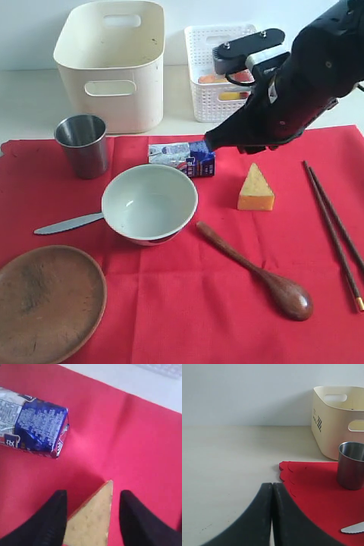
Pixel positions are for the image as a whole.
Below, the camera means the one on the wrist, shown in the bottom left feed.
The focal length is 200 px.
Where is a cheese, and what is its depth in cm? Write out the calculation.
Position in the image: (89, 526)
Edges: (72, 514), (110, 518)
Span in pixels = √((110 - 72)² + (518 - 514)²) = 38 px
True span ≈ 3.3 cm
Depth = focal length × true span / span in pixels = 200 × 3.3 / 38 = 17.4 cm
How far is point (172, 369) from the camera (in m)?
0.22
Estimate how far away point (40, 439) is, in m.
0.17
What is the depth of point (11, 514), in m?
0.20
